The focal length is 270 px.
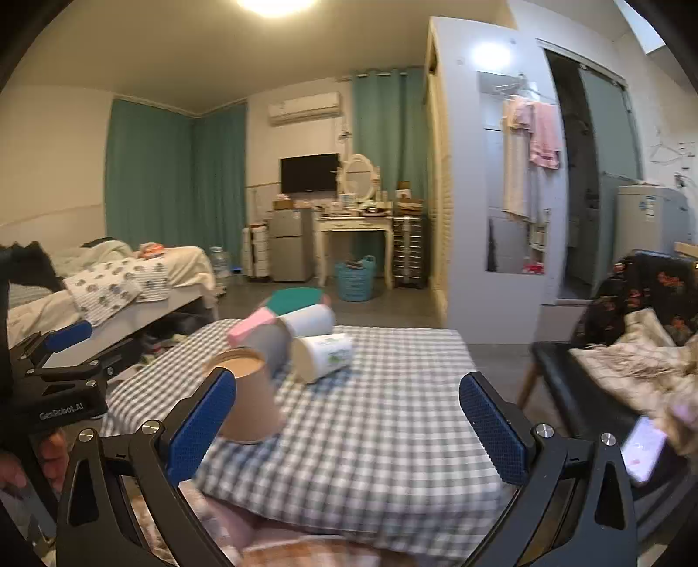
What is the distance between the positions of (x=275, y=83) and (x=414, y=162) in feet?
6.69

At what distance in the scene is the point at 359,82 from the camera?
2408 mm

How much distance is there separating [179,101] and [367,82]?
2.47 meters

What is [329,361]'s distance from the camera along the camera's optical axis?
1.232 ft

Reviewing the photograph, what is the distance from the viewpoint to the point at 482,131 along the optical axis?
3.618ft

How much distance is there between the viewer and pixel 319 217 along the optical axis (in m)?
2.64

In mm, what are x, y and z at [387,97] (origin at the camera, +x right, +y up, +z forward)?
(433, 2177, 2404)

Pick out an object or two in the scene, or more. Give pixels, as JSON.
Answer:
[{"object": "phone", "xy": [644, 445]}]

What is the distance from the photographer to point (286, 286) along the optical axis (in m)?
2.81

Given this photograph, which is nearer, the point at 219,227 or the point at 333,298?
the point at 333,298

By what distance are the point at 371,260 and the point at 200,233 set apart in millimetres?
2691

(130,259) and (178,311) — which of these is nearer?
(130,259)

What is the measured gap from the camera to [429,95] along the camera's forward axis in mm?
1973

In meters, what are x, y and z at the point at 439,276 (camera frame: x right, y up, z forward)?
(0.737, 0.130, 2.101)

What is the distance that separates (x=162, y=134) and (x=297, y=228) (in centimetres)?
239.6

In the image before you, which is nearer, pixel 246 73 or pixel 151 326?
pixel 151 326

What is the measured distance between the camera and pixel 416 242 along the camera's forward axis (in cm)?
246.3

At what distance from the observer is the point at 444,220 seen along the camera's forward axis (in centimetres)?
181.4
